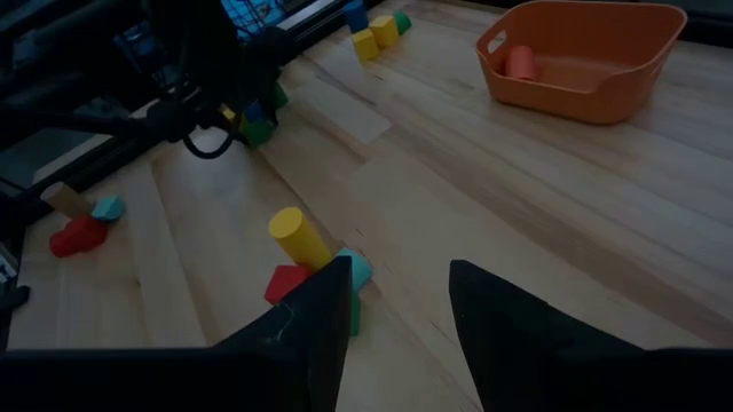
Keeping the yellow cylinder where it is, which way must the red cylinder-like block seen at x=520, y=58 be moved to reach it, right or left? left
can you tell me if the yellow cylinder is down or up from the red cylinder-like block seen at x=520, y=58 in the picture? down
